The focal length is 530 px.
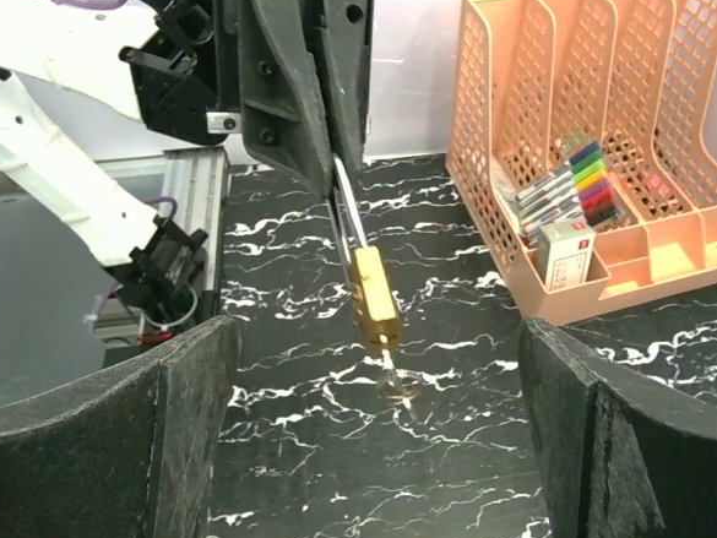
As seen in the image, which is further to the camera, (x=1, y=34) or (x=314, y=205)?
(x=314, y=205)

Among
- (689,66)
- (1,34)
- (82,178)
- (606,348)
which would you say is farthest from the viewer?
(689,66)

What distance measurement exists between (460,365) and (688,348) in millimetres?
285

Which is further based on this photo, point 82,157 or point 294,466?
point 294,466

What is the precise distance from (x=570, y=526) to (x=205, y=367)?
0.283 feet

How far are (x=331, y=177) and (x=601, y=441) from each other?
13.6 centimetres

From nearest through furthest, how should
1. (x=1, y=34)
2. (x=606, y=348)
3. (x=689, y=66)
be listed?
1. (x=1, y=34)
2. (x=606, y=348)
3. (x=689, y=66)

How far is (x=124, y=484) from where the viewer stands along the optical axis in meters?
0.091

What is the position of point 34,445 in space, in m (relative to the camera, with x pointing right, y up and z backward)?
(-0.040, -0.022, -0.070)

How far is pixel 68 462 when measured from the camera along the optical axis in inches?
2.99

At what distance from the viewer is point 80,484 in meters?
0.079

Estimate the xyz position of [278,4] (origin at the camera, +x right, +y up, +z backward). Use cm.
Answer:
(-3.1, 10.4, -21.1)

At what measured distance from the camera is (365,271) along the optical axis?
164 mm

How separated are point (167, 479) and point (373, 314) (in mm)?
70

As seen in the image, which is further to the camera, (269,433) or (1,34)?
(269,433)

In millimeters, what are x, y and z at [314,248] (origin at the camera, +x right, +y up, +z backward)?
(-59, 29, -749)

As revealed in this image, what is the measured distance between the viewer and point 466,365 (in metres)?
0.628

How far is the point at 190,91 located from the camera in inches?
13.39

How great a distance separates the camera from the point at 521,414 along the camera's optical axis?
23.09 inches

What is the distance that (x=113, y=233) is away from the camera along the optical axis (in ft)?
1.792

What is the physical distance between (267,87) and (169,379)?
0.550ft

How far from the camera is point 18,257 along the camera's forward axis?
771mm

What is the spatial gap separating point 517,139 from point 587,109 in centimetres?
10.1
